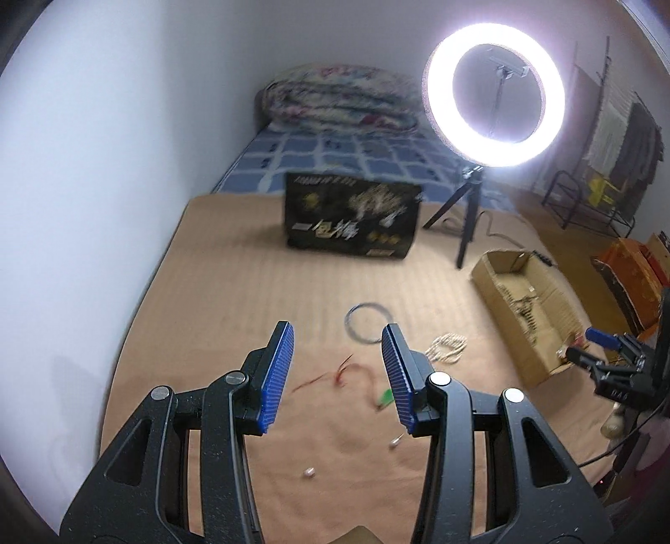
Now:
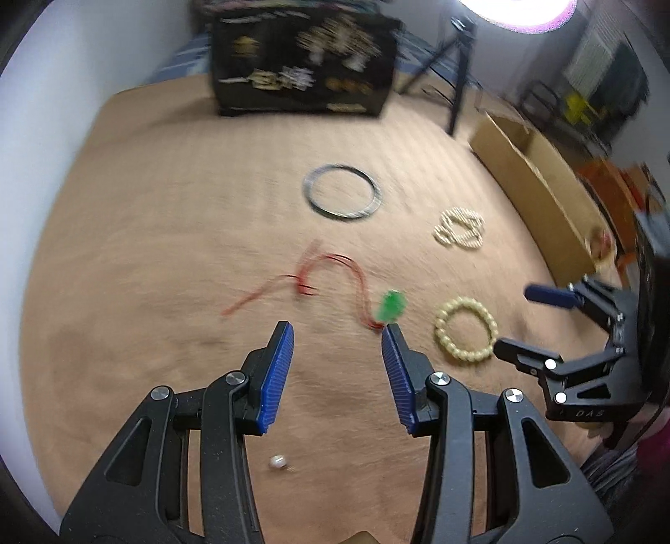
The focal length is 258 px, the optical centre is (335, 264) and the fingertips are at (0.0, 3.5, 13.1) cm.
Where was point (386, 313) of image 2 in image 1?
[384, 400]
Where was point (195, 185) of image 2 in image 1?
[273, 305]
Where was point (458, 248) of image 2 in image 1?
[439, 363]
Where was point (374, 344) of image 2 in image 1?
[374, 417]
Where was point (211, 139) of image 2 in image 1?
[283, 269]
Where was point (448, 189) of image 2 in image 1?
[443, 320]
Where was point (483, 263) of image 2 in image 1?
[456, 373]
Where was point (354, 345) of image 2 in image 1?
[362, 416]
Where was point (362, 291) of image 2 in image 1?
[372, 387]
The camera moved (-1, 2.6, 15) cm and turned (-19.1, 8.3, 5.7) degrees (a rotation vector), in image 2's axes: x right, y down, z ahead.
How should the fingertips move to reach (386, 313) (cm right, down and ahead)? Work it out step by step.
Match in image 1: (384, 400)
Lens distortion: too large to triangulate
Depth ≈ 18.9 cm
Right of the camera ≈ 3.9 cm
Down from the camera ≈ 3.7 cm
Offset = (right, down, depth) - fingertips = (3.9, 3.7, 18.9) - (0.0, 3.5, 13.1) = (3.9, 0.2, 5.8) cm
If I closed now, would that point be between the fingertips? no
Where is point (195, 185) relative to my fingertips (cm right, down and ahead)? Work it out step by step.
Match in image 1: (273, 305)
Lens distortion: too large to triangulate
Depth ≈ 21.9 cm
Right of the camera ≈ -13.8 cm
Down from the camera ≈ -7.8 cm
Offset = (right, down, depth) - fingertips = (-13.8, -7.8, 21.9) - (0.0, 3.5, 13.1) = (-13.8, -11.3, 8.8) cm
If I closed now, would that point be between the fingertips? no
